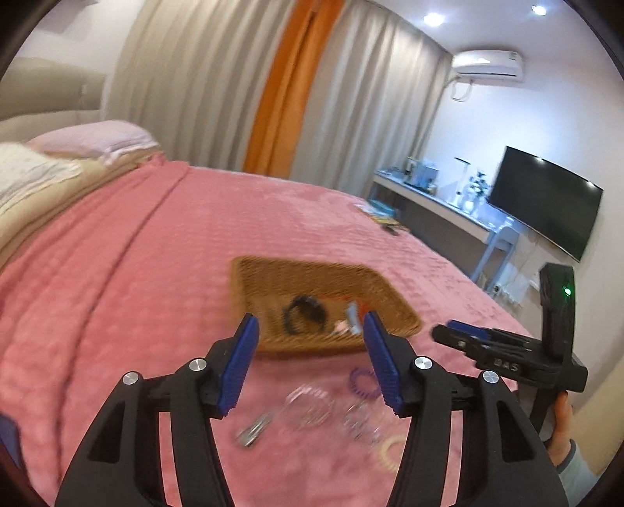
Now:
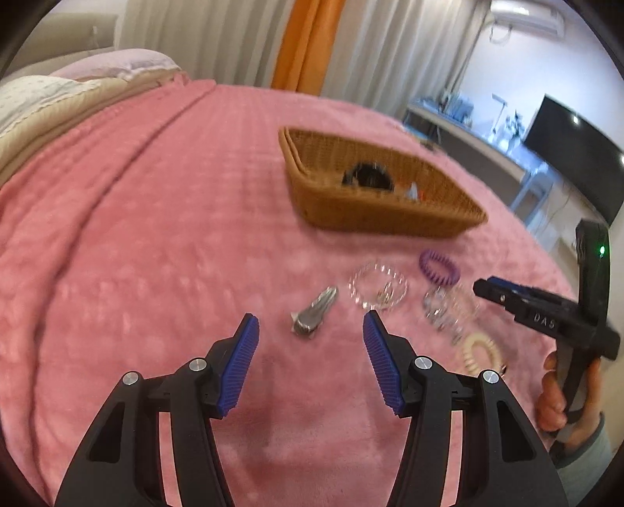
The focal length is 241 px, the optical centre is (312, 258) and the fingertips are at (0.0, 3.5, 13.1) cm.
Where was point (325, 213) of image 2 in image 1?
[266, 349]
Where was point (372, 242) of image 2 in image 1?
[307, 366]
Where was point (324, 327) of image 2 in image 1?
[261, 440]
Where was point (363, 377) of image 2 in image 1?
[286, 476]
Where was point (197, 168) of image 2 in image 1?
[164, 292]
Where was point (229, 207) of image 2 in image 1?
[190, 341]
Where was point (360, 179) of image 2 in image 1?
[299, 309]
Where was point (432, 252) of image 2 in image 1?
[361, 369]
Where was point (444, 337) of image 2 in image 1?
[362, 443]
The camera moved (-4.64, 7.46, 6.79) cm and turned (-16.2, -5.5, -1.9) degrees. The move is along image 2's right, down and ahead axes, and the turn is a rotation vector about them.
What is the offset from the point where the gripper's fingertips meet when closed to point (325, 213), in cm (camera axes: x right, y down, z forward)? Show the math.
In image 1: (266, 349)
Lens distortion: too large to triangulate
Depth by eye ≈ 23.2 cm
Right of the camera = (x - centre x) · depth / focal length = (325 - 312) · 23.2 / 241 = 1.3 cm
Down from the camera = (y - centre y) · depth / focal length = (213 - 258) · 23.2 / 241 = -4.3 cm
Offset = (right, down, depth) - fingertips = (1.3, -4.3, 23.2) - (0.0, 3.5, 13.1) = (1.3, -7.8, 10.1) cm
Between the fingers? no
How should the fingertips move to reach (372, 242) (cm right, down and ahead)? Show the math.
In image 1: (307, 366)
Lens distortion: too large to triangulate
Depth by eye ≈ 25.8 cm
Right of the camera ≈ 6.6 cm
Down from the camera ≈ -1.7 cm
Offset = (right, down, depth) - fingertips = (6.6, -1.7, 25.8) - (0.0, 3.5, 13.1) = (6.6, -5.2, 12.7) cm
Between the fingers? no
